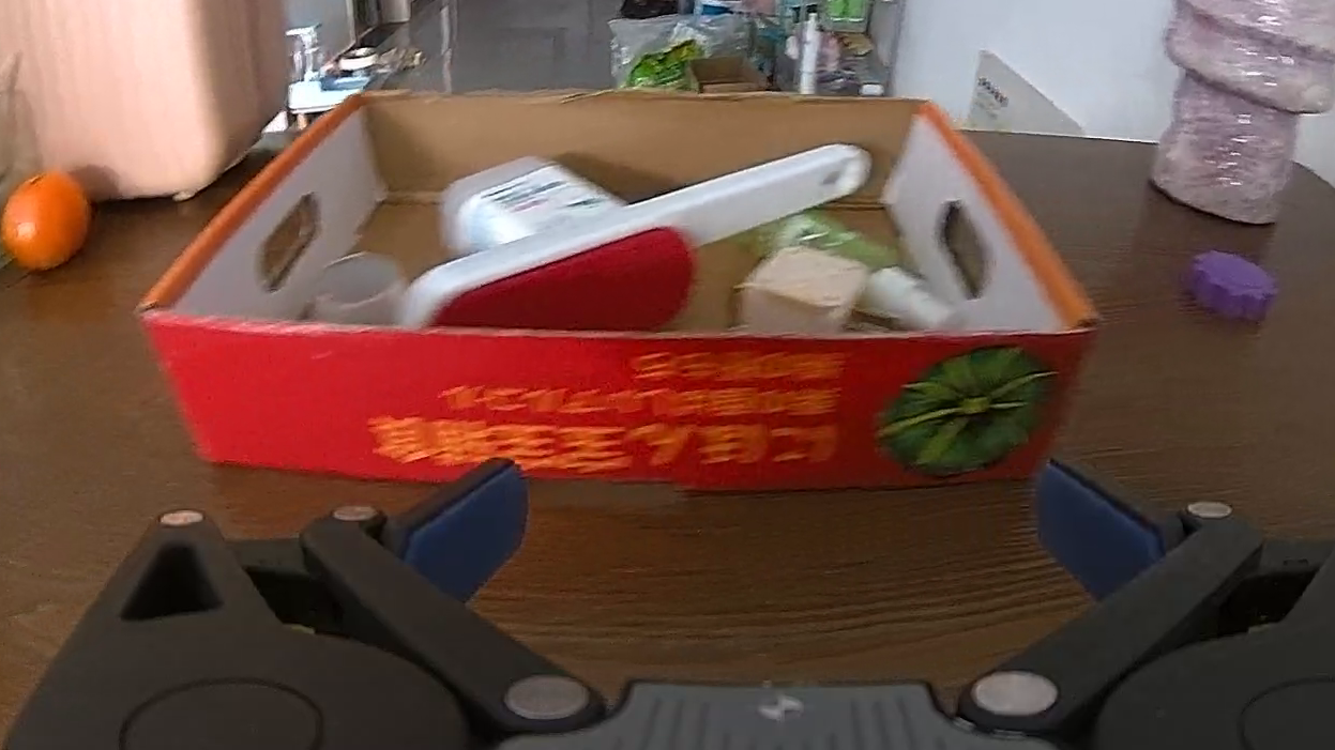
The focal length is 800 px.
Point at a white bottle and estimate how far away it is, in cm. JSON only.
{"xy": [522, 203], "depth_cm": 35.5}
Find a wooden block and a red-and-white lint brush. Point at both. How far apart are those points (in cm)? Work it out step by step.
Wooden block: at (801, 289), depth ≈ 33.0 cm
Red-and-white lint brush: at (619, 251), depth ≈ 31.3 cm
Difference in the image plane ≈ 7.4 cm
Depth difference = 33.0 − 31.3 = 1.7 cm
Total distance = √(difference in the image plane² + depth difference²) = √(7.4² + 1.7²) = 7.6 cm
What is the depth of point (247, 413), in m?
0.234
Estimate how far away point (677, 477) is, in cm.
26.6
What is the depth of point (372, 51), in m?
2.871
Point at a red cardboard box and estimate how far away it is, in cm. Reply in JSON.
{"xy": [619, 412], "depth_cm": 24.7}
